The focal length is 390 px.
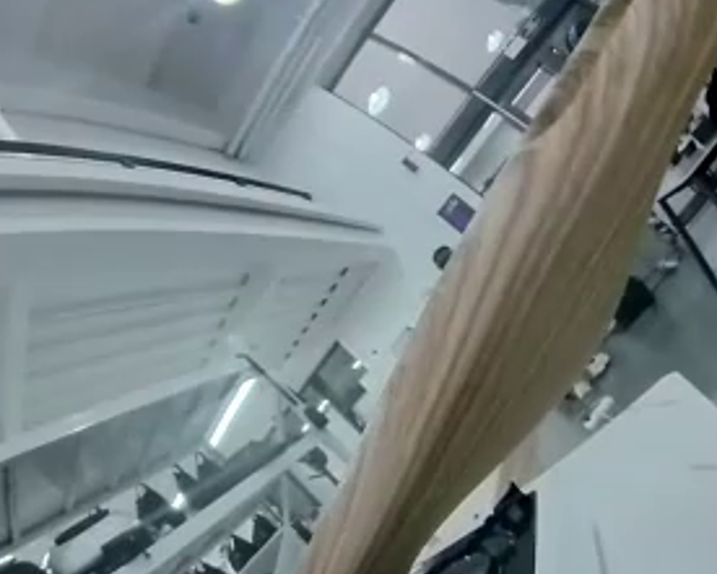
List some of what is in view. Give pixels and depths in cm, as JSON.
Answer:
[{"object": "handle", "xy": [523, 289], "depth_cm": 6.1}]

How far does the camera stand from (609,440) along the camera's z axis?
46.6 cm

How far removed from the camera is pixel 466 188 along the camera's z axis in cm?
403.6

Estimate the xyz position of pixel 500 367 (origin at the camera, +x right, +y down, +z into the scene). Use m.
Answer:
(0.023, 0.012, 0.061)

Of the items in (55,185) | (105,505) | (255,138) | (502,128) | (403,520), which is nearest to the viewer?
(403,520)

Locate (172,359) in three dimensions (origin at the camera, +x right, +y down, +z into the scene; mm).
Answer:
(-1461, 530, 2860)

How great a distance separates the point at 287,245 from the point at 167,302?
2.933 feet

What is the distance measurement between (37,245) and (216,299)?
66.42 inches

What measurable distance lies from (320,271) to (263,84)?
2.42 meters

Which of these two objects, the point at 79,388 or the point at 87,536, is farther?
the point at 79,388

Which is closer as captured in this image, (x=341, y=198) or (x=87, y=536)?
(x=87, y=536)

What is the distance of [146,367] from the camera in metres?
2.63

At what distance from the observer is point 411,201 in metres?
4.27

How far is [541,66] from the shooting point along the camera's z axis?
153.66 inches

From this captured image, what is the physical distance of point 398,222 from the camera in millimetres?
4316

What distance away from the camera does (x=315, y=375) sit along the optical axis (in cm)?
477.5

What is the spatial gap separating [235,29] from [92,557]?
211.31 inches

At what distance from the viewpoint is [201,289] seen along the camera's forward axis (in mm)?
2691
